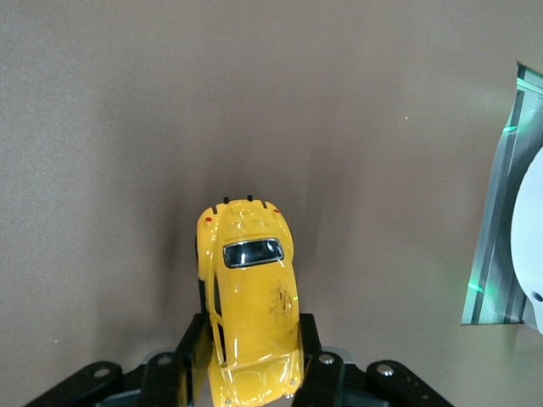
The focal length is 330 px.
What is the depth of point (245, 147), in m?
0.16
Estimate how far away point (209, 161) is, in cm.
15.7
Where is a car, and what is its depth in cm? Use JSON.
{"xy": [243, 236], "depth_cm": 14.1}
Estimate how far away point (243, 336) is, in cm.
13.6
